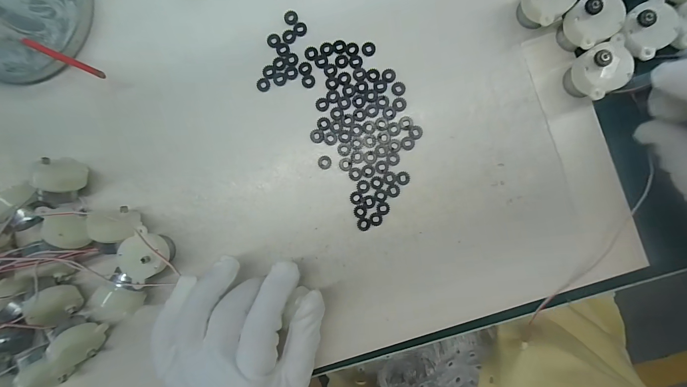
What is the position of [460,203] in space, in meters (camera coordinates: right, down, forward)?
(0.091, 0.008, 0.224)

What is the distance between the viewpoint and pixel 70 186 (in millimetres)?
228

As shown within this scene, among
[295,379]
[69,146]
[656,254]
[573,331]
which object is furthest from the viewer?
[573,331]

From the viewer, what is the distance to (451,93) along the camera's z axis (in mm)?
224

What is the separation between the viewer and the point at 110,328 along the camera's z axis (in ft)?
0.77

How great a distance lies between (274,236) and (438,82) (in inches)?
6.99

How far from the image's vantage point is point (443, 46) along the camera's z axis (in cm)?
22.5

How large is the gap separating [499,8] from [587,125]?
112mm

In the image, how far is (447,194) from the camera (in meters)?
0.23

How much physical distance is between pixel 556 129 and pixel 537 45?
0.07 m

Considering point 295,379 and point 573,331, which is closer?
point 295,379

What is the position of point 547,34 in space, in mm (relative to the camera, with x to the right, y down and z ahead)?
(155, -120, 219)

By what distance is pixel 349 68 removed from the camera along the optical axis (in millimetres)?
228

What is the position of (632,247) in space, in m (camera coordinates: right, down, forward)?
(0.218, 0.040, 0.217)

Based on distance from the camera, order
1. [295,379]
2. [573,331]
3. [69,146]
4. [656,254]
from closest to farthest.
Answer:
[295,379]
[656,254]
[69,146]
[573,331]

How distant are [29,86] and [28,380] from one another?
23.0cm

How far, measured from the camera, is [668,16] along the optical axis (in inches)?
7.51

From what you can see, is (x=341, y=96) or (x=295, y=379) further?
(x=341, y=96)

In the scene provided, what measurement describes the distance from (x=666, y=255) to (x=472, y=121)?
6.81 inches

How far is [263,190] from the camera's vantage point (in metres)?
0.23

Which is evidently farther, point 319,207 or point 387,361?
point 387,361

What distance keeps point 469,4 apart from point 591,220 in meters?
0.19

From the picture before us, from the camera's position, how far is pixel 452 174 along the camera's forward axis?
22.5 centimetres
